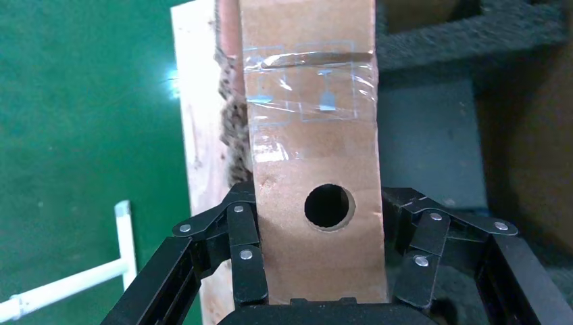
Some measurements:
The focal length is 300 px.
Distance from camera to the spot at (x=20, y=107) minus distance to the spot at (x=392, y=14): what is it in mm? No need to be exact. Leave out the unit. -> 178
How far is the spot at (x=23, y=148) to the spot at (x=392, y=14) in mm? No need to be exact. Leave out the unit. -> 660
Looking at this photo, what's the depth of the spot at (x=39, y=34) in mm? No need to be exact. Leave out the unit. -> 508
quick q: the spot at (x=86, y=14) under 200 mm from the cam? Answer yes or no. -> no
